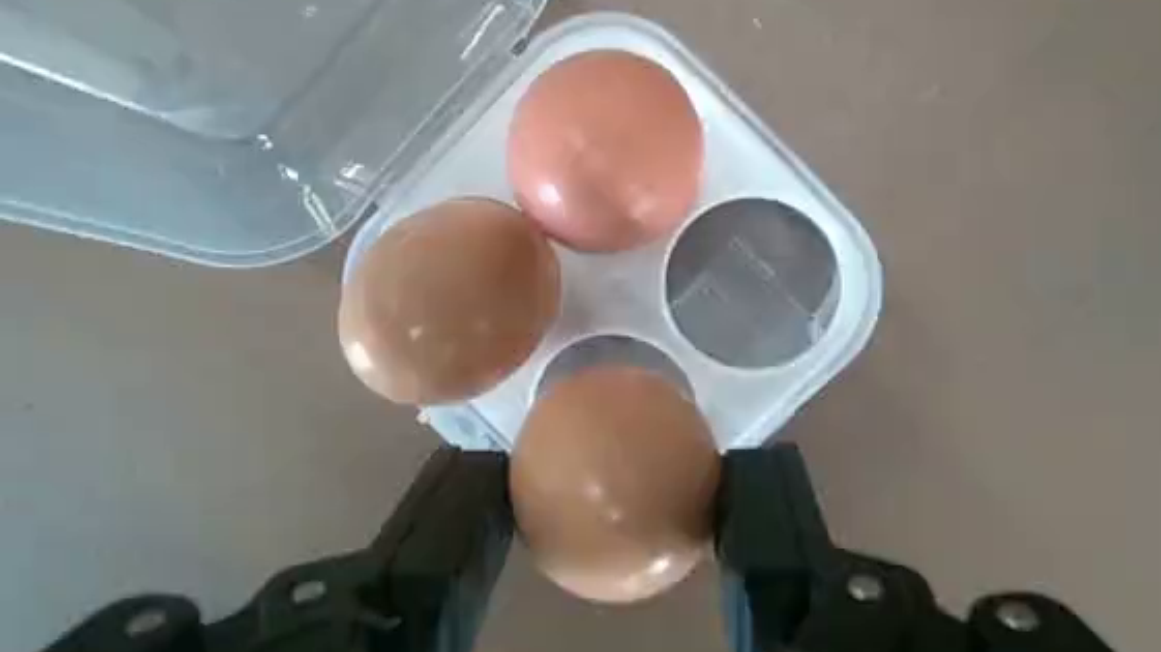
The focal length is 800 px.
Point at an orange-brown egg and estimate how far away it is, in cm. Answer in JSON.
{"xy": [613, 460], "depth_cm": 12.0}
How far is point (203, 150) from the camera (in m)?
0.170
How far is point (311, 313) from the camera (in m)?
0.224
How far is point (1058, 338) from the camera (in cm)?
21.6
